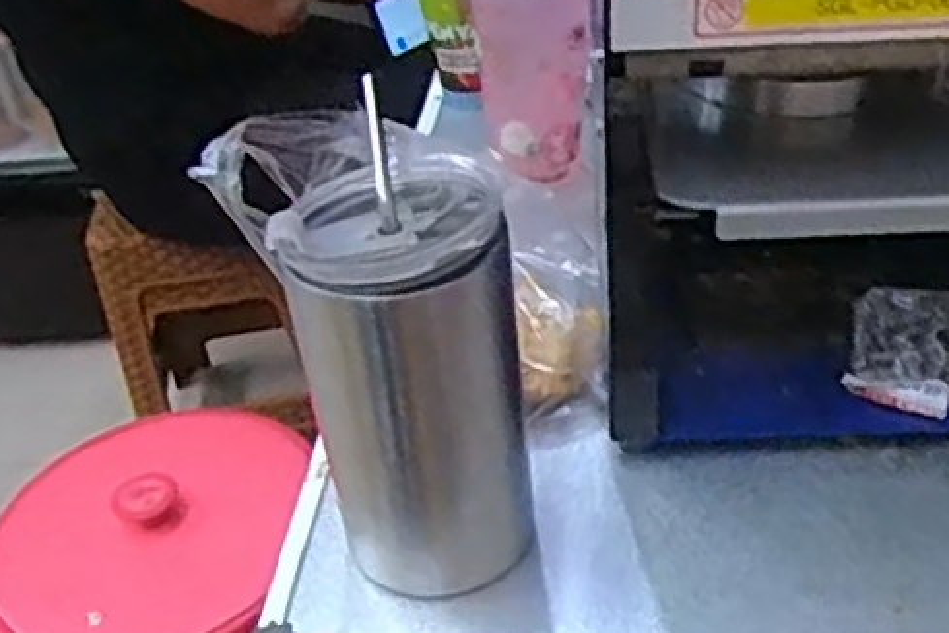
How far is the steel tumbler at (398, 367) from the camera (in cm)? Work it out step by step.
Edge pixels: (361, 79), (497, 579)
Physical span ≈ 21.6 cm
Apparent span = √((497 - 361)² + (579 - 79)²) = 518 px
Focal length ≈ 1100 px
Depth = focal length · physical span / apparent span = 1100 · 21.6 / 518 = 45.9 cm
